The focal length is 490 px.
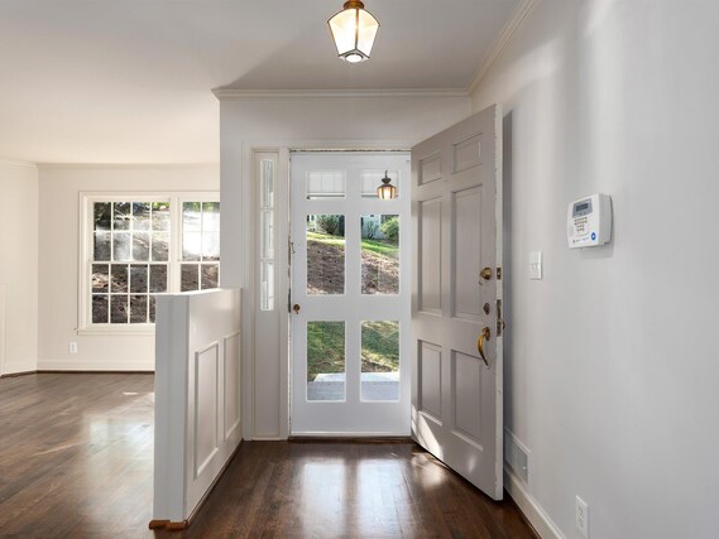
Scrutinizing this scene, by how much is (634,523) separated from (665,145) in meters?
1.12

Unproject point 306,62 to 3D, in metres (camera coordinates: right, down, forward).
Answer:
(-0.34, -1.33, 3.12)

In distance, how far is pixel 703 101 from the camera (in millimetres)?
1190

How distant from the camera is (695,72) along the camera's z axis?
122 centimetres

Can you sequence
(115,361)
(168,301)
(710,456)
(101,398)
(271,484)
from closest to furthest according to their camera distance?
(710,456) → (168,301) → (271,484) → (101,398) → (115,361)

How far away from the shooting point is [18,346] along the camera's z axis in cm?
582

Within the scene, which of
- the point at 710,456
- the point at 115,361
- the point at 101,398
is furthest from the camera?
the point at 115,361

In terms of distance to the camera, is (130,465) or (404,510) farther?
(130,465)

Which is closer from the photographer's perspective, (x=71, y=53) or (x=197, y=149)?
(x=71, y=53)

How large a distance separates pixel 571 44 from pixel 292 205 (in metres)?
2.22

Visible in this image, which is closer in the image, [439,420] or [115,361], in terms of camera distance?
[439,420]

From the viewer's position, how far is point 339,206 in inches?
145

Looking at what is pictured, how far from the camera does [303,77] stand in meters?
3.35

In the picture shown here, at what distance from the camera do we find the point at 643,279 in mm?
1444

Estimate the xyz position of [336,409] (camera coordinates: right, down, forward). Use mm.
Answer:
(-173, 1058, 3658)

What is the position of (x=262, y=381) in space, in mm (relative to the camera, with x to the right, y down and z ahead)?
(-713, 824, 3541)

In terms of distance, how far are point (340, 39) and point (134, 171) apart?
485 cm

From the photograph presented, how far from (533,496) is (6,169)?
6438mm

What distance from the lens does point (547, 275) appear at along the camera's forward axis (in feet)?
7.21

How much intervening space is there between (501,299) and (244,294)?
186cm

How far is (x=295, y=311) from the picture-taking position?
11.9 ft

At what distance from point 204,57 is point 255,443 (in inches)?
104

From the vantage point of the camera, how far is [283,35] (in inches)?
109
